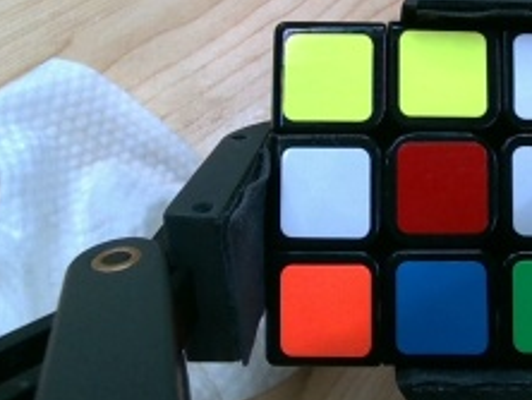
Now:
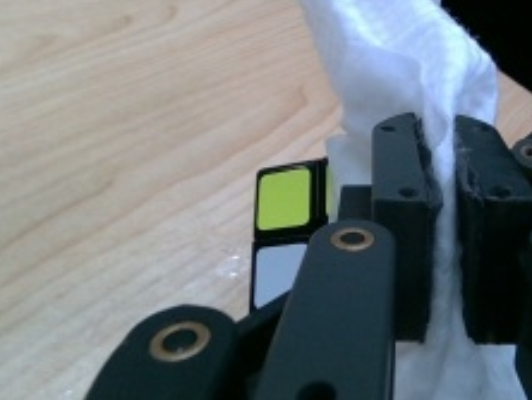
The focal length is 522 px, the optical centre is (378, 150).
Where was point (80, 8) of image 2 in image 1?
out of view
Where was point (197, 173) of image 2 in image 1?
[178, 25]
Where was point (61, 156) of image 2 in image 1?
[3, 11]
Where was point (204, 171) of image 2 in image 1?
[187, 22]
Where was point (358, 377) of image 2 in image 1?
on the gripper
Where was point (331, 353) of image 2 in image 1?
on the gripper
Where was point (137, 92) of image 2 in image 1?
out of view
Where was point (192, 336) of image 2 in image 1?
on the gripper
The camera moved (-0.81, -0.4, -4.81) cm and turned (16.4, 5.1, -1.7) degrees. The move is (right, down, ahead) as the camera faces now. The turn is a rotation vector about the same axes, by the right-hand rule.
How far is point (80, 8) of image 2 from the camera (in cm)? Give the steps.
In image 1: out of view, so can't triangulate
Depth ≈ 29.2 cm
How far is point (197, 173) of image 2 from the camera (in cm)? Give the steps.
In image 1: (178, 25)
Lens distortion: small
Without the rotation = (178, 25) rotated by (-16.4, -5.1, 1.7) degrees = (131, 168)
Parallax in x = 131 - 197 = -66 px
Pixels from centre = 131 - 378 = -247 px
Depth = (focal length × move right - pixels from centre × move ahead) / parallax = (522 × (-0.81) - (-247) × (-4.81)) / (-66) = (-422.82 - 1188.07) / (-66) = -1610.89 / (-66) = 24.4 cm
